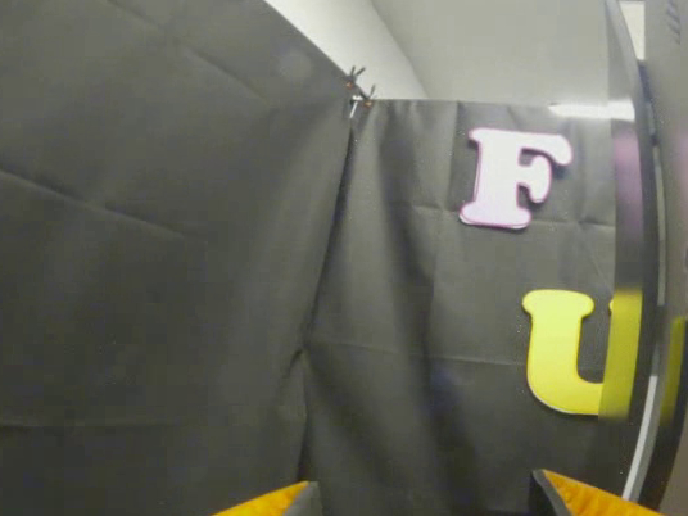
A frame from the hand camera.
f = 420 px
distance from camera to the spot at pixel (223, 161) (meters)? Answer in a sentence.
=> Measured from the camera, the spot at pixel (223, 161) is 0.813 m away.
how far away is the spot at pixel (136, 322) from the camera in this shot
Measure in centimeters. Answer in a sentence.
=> Looking through the camera, the spot at pixel (136, 322) is about 65.8 cm away.
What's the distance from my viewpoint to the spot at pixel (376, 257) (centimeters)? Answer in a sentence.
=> In camera coordinates, the spot at pixel (376, 257) has a depth of 97.3 cm.
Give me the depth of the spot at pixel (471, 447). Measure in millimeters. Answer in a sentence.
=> Seen from the camera, the spot at pixel (471, 447) lies at a depth of 797 mm.
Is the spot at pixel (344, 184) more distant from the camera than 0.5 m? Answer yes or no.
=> yes
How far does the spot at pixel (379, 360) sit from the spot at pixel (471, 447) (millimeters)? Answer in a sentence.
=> The distance separating the spot at pixel (471, 447) and the spot at pixel (379, 360) is roughly 316 mm.
